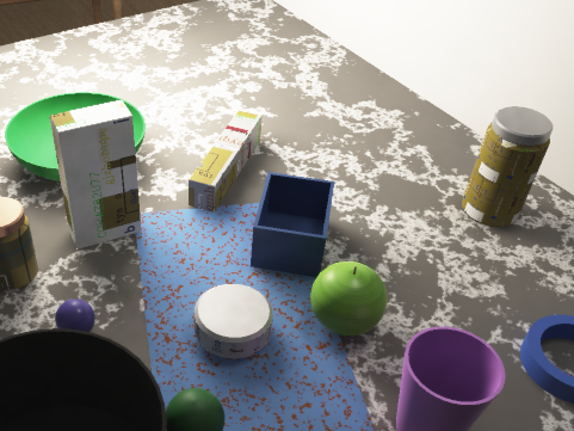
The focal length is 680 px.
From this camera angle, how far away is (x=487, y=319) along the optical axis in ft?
2.616

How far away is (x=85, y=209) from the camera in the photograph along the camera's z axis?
2.590 feet

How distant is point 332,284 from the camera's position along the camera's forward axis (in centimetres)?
71.8

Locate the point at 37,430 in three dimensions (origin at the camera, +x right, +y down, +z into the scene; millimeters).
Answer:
(-239, 206, 620)

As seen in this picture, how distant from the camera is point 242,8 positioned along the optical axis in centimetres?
139.3

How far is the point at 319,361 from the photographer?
28.53 inches

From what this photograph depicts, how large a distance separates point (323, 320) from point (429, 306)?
0.482 feet

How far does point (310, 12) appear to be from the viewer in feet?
4.417

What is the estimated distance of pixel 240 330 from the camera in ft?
2.302

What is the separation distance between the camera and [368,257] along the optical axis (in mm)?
860

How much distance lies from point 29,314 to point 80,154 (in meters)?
0.189

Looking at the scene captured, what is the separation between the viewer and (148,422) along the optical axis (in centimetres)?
60.0

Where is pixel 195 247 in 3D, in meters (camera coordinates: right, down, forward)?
(-0.115, 0.040, 0.842)

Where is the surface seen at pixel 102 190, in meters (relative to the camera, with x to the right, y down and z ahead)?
(-0.217, -0.030, 0.785)
